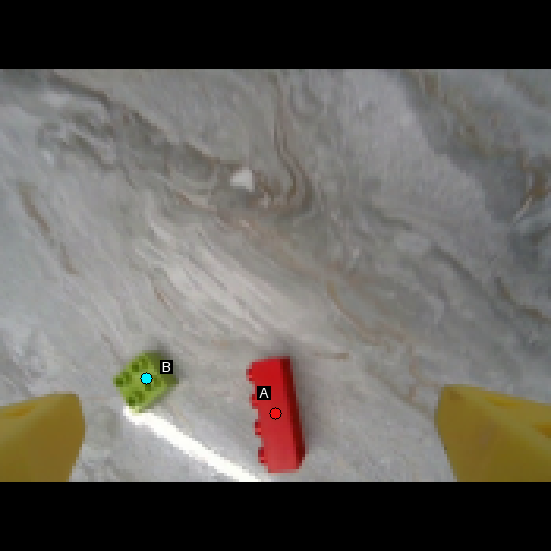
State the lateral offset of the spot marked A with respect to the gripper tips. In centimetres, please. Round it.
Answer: 1 centimeter right
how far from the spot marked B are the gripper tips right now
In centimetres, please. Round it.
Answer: 18 centimeters
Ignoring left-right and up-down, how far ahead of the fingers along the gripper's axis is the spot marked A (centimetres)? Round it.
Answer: 9 centimeters
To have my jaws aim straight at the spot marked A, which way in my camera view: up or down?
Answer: down
